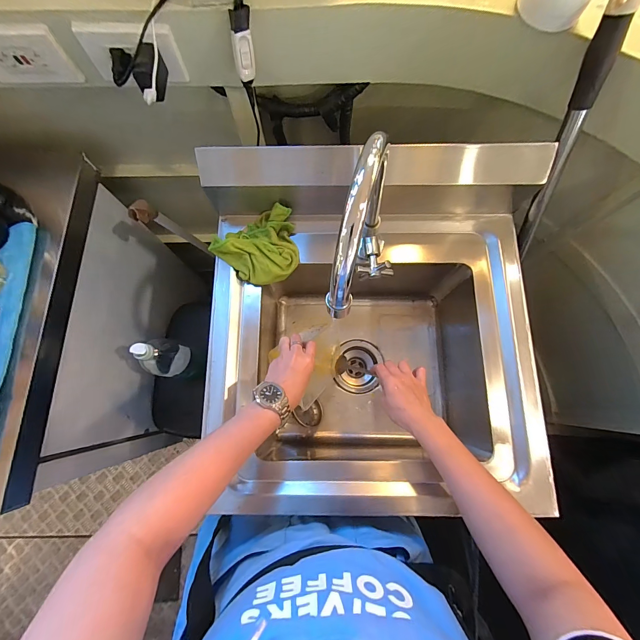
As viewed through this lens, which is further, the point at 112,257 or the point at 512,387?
the point at 112,257

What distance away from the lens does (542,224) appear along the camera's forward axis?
2.254 feet

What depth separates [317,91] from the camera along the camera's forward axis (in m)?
0.527

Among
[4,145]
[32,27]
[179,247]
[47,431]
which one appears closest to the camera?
[32,27]

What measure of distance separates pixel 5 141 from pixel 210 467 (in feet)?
2.435

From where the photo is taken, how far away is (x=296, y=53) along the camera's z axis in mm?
427

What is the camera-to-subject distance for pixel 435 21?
0.400 metres

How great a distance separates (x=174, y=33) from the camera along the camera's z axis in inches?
15.90

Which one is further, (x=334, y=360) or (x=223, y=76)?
(x=334, y=360)

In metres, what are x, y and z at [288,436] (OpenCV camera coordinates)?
(-0.066, 0.242, 0.654)

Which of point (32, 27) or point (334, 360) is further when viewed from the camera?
point (334, 360)

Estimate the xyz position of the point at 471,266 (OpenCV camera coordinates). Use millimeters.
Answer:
(253, -89, 526)

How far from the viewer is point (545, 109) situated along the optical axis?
0.457 m

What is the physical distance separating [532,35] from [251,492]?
2.280 ft

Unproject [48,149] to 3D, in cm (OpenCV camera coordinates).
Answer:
(-55.2, -34.7, 64.0)

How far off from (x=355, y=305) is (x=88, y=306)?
0.539 m

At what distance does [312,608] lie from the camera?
0.278 meters

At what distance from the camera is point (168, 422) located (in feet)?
2.732

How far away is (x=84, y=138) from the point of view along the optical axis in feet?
2.173

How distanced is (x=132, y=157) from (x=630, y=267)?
104.5 cm

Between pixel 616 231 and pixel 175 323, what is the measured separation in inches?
40.22

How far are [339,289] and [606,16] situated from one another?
0.423m

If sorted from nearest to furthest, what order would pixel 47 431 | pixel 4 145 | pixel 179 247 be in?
1. pixel 47 431
2. pixel 4 145
3. pixel 179 247
